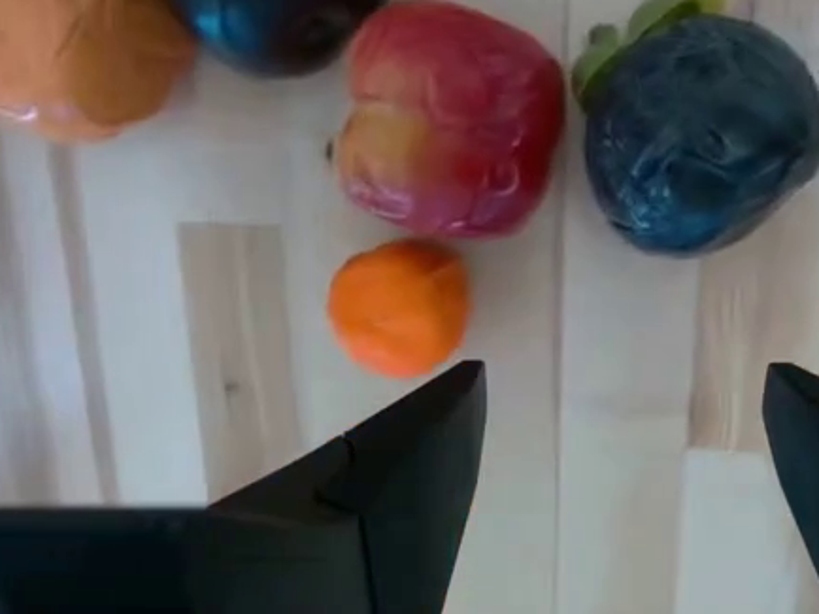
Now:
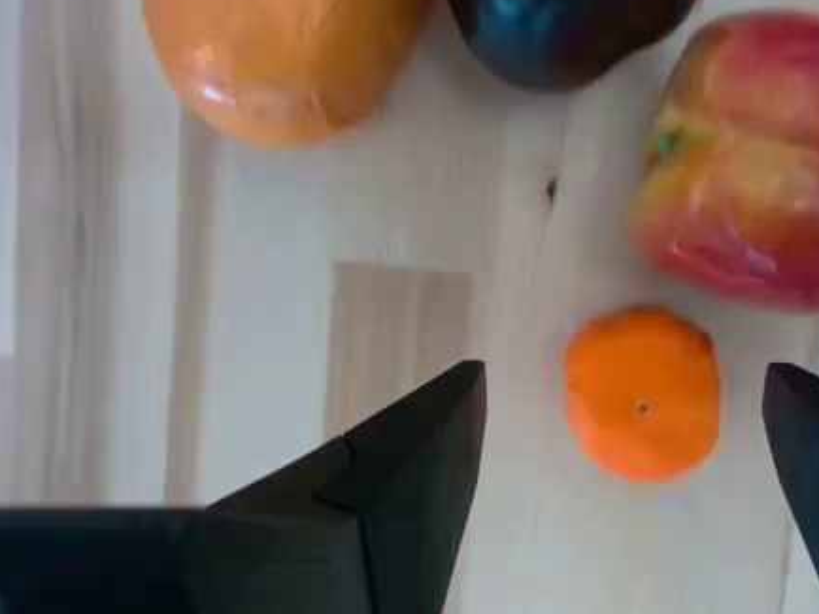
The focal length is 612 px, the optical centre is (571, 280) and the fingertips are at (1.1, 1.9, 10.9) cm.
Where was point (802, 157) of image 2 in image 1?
[410, 122]
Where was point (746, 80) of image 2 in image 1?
[369, 64]
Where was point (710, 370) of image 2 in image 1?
[436, 286]
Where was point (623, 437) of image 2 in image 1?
[371, 344]
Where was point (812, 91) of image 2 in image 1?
[414, 69]
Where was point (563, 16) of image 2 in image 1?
[256, 22]
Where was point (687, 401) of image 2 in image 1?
[413, 312]
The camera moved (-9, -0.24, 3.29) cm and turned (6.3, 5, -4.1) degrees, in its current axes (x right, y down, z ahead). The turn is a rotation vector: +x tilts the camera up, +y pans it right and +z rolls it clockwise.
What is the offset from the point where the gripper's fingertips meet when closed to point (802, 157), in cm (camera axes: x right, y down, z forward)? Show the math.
In image 1: (410, 122)
Lens distortion: small
Without the rotation = (410, 122) rotated by (-6.3, -5, 4.1) degrees = (365, 176)
Disparity in x = 365 - 802 = -437 px
Pixels from centre = 365 - 571 = -206 px
Depth = (focal length * move right - pixels from centre * move ahead) / disparity = (612 * (-9) - (-206) * 3.29) / (-437) = (-5508 - (-677.74)) / (-437) = -4830.26 / (-437) = 11.1 cm
Right of the camera = (x - centre x) * depth / focal length = (802 - 571) * 11.1 / 612 = 4.2 cm
Down from the camera = (y - centre y) * depth / focal length = (157 - 280) * 11.1 / 612 = -2.2 cm
Offset = (right, down, depth) - fingertips = (4.2, -2.2, 11.1) - (1.1, 1.9, 10.9) = (3.1, -4.1, 0.2) cm
Between the fingers? no
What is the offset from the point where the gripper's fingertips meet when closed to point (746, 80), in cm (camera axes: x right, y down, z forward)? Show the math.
In image 1: (369, 64)
Lens distortion: small
Without the rotation = (369, 64) rotated by (-6.3, -5, 4.1) degrees = (330, 116)
Disparity in x = 330 - 746 = -416 px
Pixels from centre = 330 - 571 = -241 px
Depth = (focal length * move right - pixels from centre * move ahead) / disparity = (612 * (-9) - (-241) * 3.29) / (-416) = (-5508 - (-792.89)) / (-416) = -4715.11 / (-416) = 11.3 cm
Right of the camera = (x - centre x) * depth / focal length = (746 - 571) * 11.3 / 612 = 3.2 cm
Down from the camera = (y - centre y) * depth / focal length = (80 - 280) * 11.3 / 612 = -3.7 cm
Offset = (right, down, depth) - fingertips = (3.2, -3.7, 11.3) - (1.1, 1.9, 10.9) = (2.1, -5.6, 0.4) cm
Between the fingers? no
